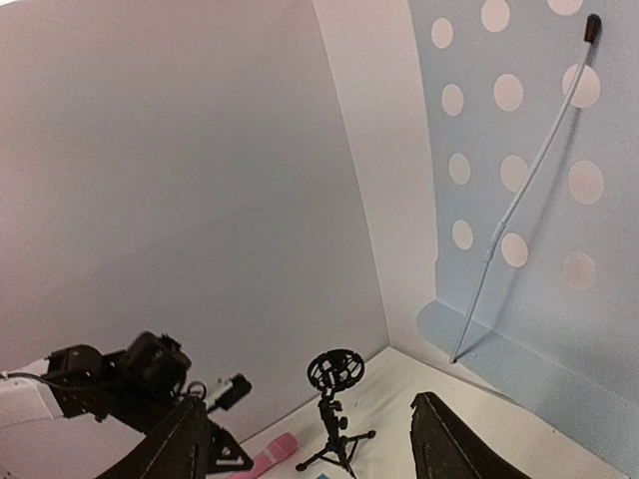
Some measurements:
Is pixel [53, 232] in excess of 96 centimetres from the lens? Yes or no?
No.
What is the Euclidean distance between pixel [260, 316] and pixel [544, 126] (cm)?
Approx. 60.4 centimetres.
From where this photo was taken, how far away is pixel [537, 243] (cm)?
Approx. 15.3 centimetres.
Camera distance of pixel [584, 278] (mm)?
Approx. 128 millimetres.
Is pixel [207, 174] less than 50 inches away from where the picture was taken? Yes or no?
Yes.
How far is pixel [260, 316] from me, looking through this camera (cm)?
Approx. 65.8 centimetres.
